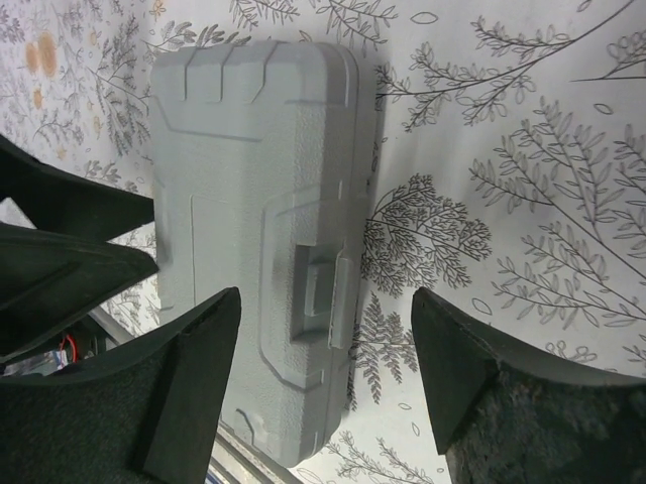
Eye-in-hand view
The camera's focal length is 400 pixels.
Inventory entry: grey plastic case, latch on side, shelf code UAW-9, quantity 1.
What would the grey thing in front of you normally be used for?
Storing and protecting items
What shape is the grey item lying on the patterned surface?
It is a rectangular block shape with rounded corners.
For point column 323, row 253 and point column 162, row 118, whose distance to the camera is larger? Use a full sentence.
Of point column 323, row 253 and point column 162, row 118, the one sitting further away is point column 162, row 118.
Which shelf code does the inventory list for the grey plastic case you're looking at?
UAW-9
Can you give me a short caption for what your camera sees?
Grey hard case on a leaf-patterned surface
Checking: how far is point column 212, row 111 from the latch at pixel column 323, row 286? Use a full sentence.
The vector from point column 212, row 111 to the latch at pixel column 323, row 286 has a length of 90 mm.
Tell me: the latch at pixel column 323, row 286 or point column 34, row 63, which is nearer the camera? Use a full sentence.
When the latch at pixel column 323, row 286 and point column 34, row 63 are compared by distance to the camera, the closer is the latch at pixel column 323, row 286.
